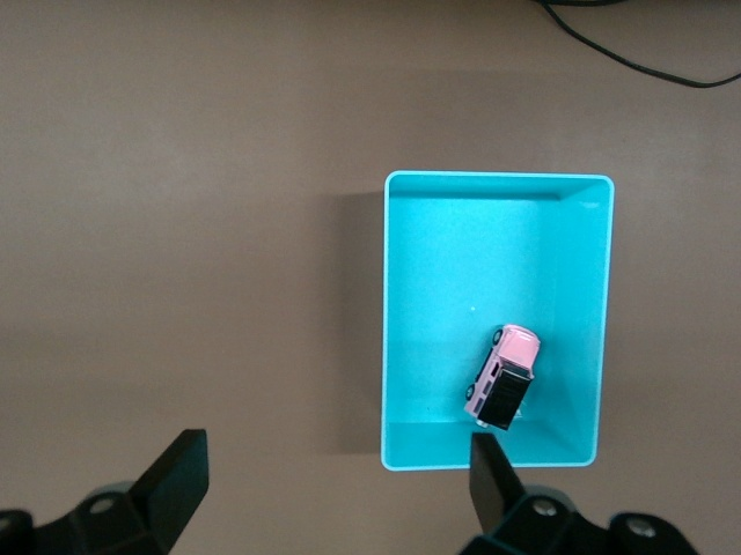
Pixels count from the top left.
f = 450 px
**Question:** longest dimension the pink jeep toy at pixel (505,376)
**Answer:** approx. 0.127 m

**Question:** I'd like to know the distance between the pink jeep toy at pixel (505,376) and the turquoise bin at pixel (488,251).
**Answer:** approx. 0.152 m

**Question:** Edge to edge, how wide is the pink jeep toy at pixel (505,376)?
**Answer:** approx. 0.056 m

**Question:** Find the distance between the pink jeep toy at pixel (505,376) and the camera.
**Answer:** approx. 0.513 m

